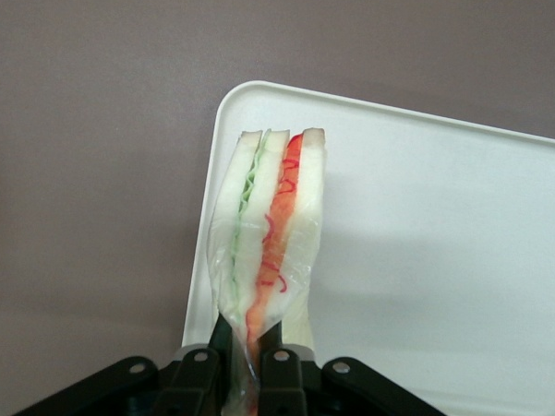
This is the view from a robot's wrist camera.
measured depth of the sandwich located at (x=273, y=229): 5.9 in.
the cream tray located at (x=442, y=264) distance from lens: 12.7 in.
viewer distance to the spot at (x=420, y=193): 12.3 in.
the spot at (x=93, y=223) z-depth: 12.0 in.
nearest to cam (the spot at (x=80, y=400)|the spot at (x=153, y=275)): The spot at (x=80, y=400).
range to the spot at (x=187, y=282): 12.4 in.
